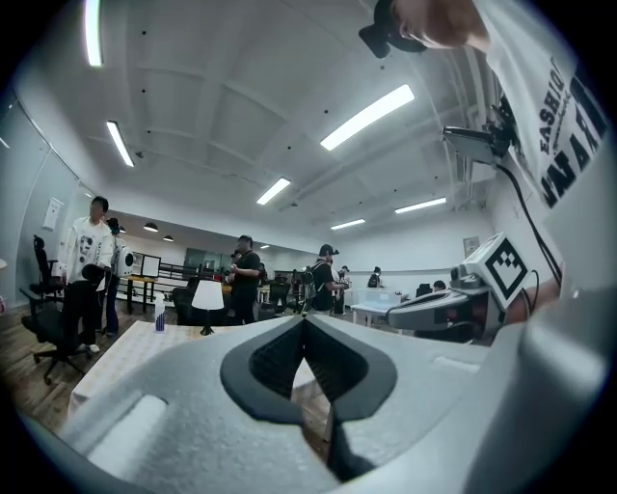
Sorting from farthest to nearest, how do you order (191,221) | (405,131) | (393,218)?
(393,218), (191,221), (405,131)

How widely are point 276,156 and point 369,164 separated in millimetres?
2042

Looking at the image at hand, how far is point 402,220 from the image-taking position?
171.41 inches

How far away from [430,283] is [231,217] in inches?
244.82

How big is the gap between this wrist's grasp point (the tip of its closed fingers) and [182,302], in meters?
1.41

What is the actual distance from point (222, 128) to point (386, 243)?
5.56 metres

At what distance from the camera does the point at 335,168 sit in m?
2.99

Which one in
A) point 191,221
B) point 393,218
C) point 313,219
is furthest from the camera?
point 313,219

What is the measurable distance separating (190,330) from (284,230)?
4474 mm

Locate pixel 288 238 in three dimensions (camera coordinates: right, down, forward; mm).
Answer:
(-602, -237, 5149)

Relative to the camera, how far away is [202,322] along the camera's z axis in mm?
1055

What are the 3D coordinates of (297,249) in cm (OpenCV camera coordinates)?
(-30.4, 14.7, 534.7)

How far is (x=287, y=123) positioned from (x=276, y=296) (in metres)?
3.50

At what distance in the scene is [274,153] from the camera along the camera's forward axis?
2822mm

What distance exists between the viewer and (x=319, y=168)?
3.14 m

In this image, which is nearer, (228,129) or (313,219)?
(228,129)

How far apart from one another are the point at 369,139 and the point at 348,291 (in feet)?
15.82

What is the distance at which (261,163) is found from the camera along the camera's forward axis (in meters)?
3.10

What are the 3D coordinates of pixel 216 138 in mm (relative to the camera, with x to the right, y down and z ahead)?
(-1861, -2239, 2354)

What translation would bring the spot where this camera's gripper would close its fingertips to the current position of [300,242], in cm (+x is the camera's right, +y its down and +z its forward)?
(-21.0, -15.8, 536.4)

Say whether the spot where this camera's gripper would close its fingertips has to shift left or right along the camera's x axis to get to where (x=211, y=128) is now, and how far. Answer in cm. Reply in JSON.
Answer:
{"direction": "left", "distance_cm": 186.0}

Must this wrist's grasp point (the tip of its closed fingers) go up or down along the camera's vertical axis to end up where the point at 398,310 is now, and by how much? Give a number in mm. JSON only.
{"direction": "down", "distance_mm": 32}

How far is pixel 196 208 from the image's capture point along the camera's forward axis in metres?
3.27

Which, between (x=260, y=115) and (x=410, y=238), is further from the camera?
(x=410, y=238)

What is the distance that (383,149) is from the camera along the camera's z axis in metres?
2.31

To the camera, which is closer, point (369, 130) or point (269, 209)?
point (369, 130)

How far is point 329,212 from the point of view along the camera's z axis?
5.02 m
